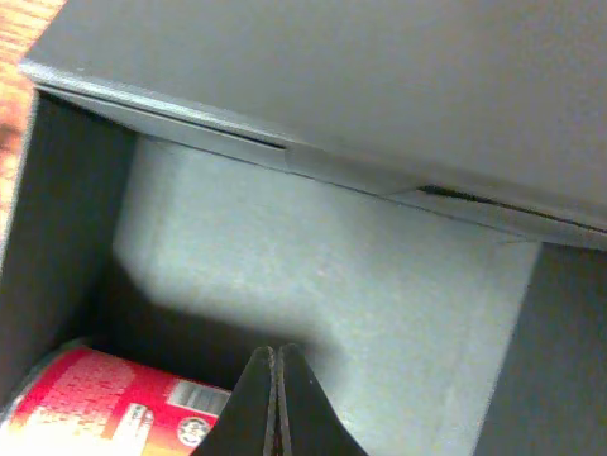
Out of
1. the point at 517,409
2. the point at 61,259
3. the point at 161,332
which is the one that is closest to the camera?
the point at 61,259

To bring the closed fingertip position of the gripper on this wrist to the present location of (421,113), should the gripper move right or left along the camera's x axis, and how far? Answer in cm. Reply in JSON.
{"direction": "right", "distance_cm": 4.2}

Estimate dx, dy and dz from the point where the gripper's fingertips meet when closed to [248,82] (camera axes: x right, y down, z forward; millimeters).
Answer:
(-8, -77, 25)

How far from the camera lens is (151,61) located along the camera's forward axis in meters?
0.119

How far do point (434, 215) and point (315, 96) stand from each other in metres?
0.100

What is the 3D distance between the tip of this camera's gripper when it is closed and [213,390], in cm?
9.2

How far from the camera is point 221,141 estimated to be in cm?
13.7

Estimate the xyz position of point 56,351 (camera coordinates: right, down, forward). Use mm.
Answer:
(-102, 51, 160)

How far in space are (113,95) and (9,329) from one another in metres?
0.083

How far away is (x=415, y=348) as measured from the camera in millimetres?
198

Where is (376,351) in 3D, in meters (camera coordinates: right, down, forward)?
(0.034, 0.059, 0.198)

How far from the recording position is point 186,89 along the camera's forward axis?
116 millimetres

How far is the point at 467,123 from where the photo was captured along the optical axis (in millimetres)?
121

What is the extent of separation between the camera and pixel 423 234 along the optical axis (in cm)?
19.5

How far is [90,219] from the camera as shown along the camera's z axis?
0.162m

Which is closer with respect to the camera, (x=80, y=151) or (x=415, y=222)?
(x=80, y=151)

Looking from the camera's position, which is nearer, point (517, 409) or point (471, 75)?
point (471, 75)

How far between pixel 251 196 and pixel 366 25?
0.091m

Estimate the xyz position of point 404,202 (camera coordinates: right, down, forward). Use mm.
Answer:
(43, -11, 183)

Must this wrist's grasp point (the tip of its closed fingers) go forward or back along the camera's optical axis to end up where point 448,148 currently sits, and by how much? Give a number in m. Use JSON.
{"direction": "forward", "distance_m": 0.023}

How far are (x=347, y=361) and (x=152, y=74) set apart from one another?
0.495 feet

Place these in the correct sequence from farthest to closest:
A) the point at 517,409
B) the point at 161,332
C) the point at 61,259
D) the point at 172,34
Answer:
the point at 161,332 → the point at 517,409 → the point at 61,259 → the point at 172,34

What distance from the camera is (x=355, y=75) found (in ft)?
0.406

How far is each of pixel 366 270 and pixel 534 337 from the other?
7.4 centimetres

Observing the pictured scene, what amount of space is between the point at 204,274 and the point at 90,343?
6.1 centimetres

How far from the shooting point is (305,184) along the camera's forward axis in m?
0.194

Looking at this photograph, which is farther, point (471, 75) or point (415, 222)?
point (415, 222)
